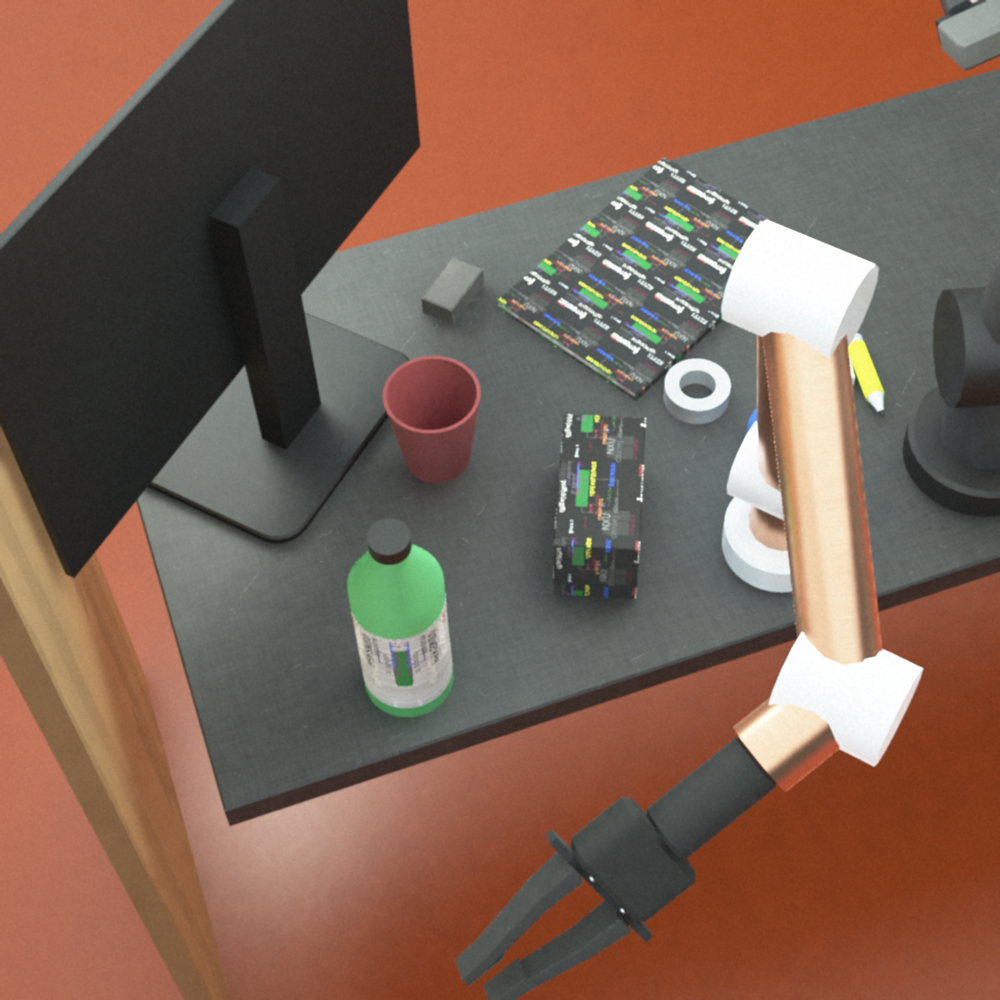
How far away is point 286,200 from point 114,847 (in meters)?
0.506

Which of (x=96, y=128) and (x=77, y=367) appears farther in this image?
(x=96, y=128)

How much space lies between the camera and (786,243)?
3.519 ft

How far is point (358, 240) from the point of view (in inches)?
97.06

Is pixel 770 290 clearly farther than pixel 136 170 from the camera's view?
No

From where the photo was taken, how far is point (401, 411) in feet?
4.750

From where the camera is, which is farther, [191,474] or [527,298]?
[527,298]

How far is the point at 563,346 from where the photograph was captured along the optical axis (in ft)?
5.038

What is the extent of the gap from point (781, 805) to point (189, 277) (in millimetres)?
1013

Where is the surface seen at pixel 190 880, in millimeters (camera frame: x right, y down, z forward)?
(-315, 388, 1777)

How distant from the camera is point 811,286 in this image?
105.8cm

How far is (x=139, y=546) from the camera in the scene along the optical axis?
218.1cm

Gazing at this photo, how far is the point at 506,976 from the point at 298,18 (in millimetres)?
689

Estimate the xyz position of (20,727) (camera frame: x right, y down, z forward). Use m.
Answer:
(-0.561, 0.266, 2.041)

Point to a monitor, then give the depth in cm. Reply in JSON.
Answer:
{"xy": [208, 278], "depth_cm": 129.5}

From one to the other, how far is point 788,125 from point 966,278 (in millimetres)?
1059

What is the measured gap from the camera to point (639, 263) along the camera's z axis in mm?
1582

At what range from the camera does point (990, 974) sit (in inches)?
72.59

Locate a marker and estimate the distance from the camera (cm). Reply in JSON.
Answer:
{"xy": [866, 373], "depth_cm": 149.6}
